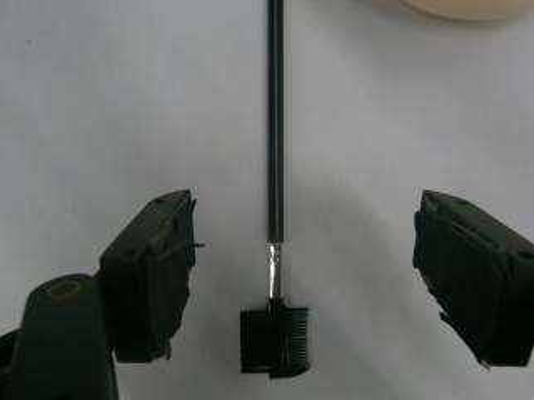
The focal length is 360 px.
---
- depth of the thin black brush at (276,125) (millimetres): 134
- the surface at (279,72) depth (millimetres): 134
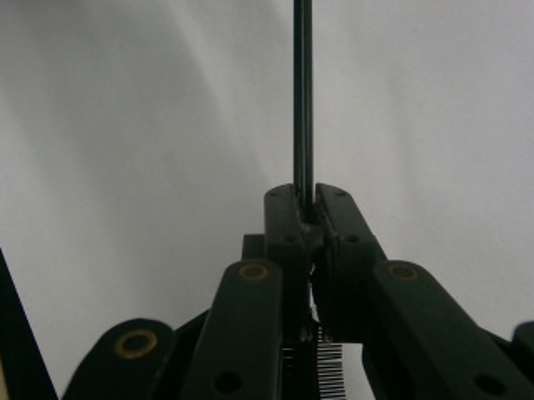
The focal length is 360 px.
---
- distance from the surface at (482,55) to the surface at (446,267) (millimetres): 100
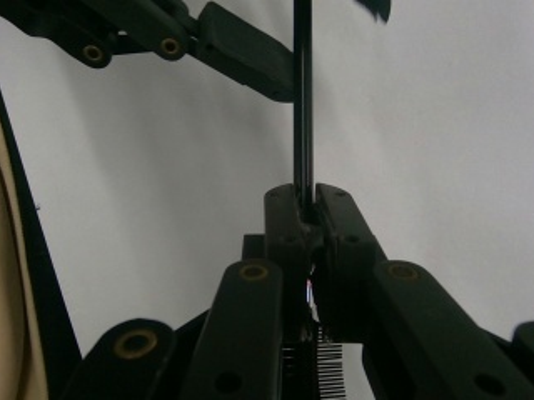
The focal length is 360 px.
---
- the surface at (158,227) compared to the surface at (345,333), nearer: surface at (345,333)
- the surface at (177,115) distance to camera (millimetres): 197
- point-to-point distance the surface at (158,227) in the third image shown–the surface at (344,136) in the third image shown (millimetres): 112
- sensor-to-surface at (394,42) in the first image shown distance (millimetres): 134
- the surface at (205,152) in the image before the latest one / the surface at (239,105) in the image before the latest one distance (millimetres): 29
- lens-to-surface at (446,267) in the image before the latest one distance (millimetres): 167
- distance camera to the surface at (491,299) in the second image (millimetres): 164
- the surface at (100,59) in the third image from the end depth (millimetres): 138
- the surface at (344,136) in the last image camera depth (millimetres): 180
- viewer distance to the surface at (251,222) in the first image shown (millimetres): 136
